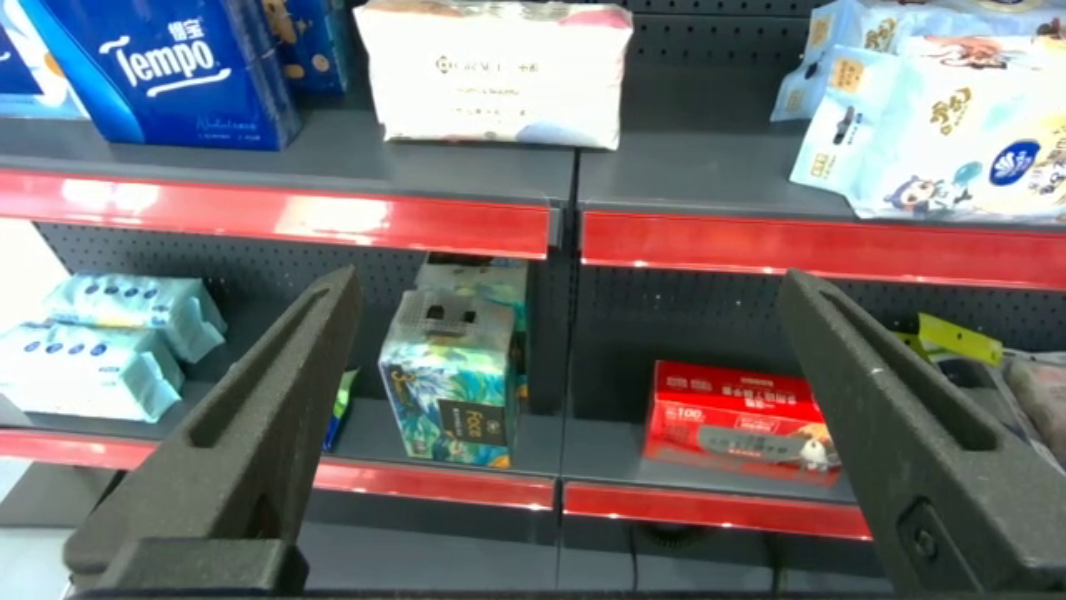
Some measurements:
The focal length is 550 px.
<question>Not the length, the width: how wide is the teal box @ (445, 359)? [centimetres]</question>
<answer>It's about 13.6 cm across.</answer>
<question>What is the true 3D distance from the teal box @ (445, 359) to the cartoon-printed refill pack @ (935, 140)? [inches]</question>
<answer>approx 17.2 in</answer>
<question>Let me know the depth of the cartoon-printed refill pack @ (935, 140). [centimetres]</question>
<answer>That's 35.8 cm.</answer>
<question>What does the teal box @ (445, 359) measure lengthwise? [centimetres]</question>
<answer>Around 20.5 cm, longest side.</answer>
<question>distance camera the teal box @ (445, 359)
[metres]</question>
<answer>Depth: 0.563 m.</answer>
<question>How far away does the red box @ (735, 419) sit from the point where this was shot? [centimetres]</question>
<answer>About 62.5 cm from the camera.</answer>
